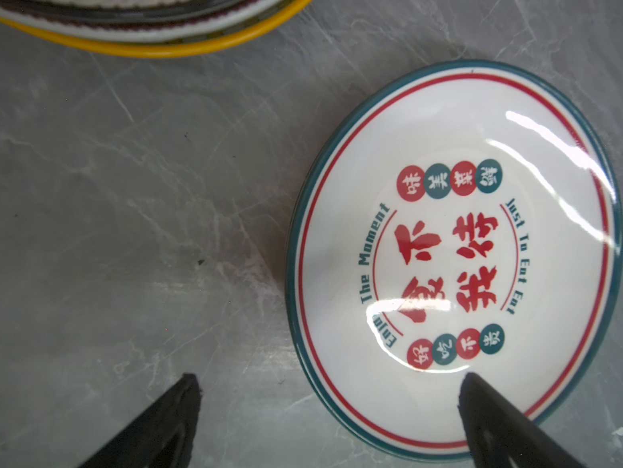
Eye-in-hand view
the lettered plate at 455,257 separation from fingertips: 102 millimetres.
